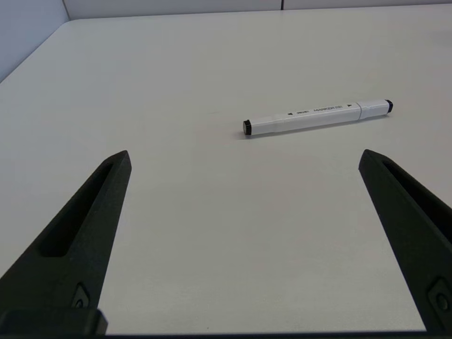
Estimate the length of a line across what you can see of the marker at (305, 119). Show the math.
Real size: about 15.4 cm
Opposite edges: (242, 129), (392, 106)
Size in the image = sqrt((392 - 242)^2 + (129 - 106)^2) = 152 px
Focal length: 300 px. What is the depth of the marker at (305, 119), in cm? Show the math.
Depth = focal length * real size / size in the image = 300 * 15.4 / 152 = 30.4 cm
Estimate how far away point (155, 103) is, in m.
0.347
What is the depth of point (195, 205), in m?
0.233
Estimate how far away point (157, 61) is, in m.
0.430
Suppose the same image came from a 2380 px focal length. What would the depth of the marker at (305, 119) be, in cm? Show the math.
Depth = focal length * real size / size in the image = 2380 * 15.4 / 152 = 241.1 cm
